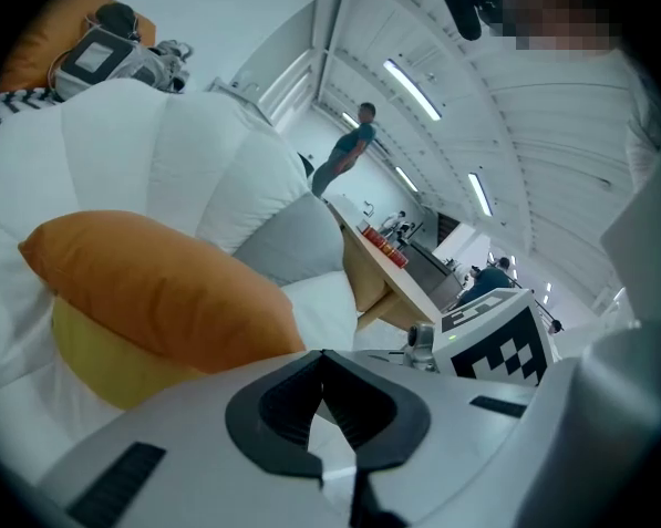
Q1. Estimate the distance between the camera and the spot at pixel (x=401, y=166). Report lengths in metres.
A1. Close to 4.42 meters.

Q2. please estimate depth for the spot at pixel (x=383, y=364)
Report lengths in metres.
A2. I'd estimate 0.08 meters.

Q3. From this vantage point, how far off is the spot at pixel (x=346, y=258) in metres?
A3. That's 0.56 meters.

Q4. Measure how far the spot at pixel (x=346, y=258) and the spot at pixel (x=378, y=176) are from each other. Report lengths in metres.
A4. Looks like 4.83 meters.

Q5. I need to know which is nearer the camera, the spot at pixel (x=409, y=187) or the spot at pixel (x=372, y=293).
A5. The nearer one is the spot at pixel (x=372, y=293).

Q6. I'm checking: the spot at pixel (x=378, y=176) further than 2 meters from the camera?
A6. yep

